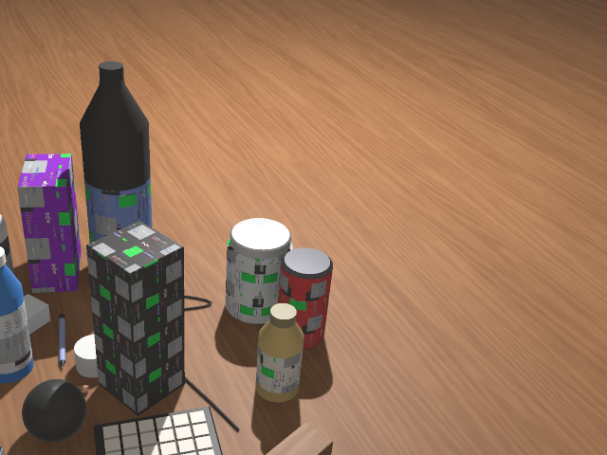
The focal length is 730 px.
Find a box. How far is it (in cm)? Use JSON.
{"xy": [137, 315], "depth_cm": 77.0}
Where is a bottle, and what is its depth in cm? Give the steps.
Pixel: (115, 156)
Edges: (81, 153), (149, 147)
Size in the image = √((149 − 81)² + (153 − 147)²) = 68 px
Actual size ≈ 8.6 cm
Distance from the camera = focal length × actual size / size in the image = 730 × 8.6 / 68 = 92.3 cm
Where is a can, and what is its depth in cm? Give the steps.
Pixel: (306, 290)
Edges: (278, 295), (328, 300)
Size in the image = √((328 − 278)² + (300 − 295)²) = 50 px
Actual size ≈ 6.4 cm
Distance from the camera = focal length × actual size / size in the image = 730 × 6.4 / 50 = 93.4 cm
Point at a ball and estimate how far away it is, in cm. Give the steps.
Pixel: (54, 410)
Edges: (22, 410), (85, 410)
Size in the image = 85 − 22 = 63 px
Actual size ≈ 6.4 cm
Distance from the camera = focal length × actual size / size in the image = 730 × 6.4 / 63 = 74.2 cm
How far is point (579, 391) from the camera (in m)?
0.937
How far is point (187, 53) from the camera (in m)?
1.889
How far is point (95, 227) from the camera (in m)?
1.002
